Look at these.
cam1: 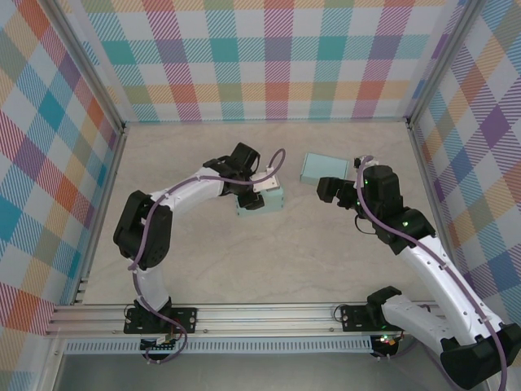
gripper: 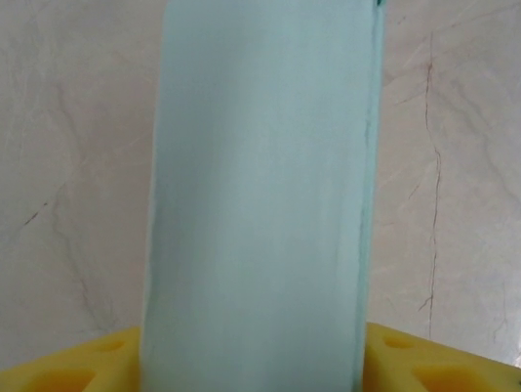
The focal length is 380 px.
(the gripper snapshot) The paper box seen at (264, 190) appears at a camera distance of 6.7 cm.
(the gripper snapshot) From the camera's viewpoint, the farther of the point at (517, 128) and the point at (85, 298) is the point at (85, 298).
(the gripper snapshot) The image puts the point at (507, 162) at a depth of 15.7 cm.
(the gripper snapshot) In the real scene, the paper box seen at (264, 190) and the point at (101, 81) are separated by 15.3 cm, point to point.
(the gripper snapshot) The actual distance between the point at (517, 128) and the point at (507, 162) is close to 1.4 cm.
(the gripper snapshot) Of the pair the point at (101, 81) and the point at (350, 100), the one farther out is the point at (101, 81).
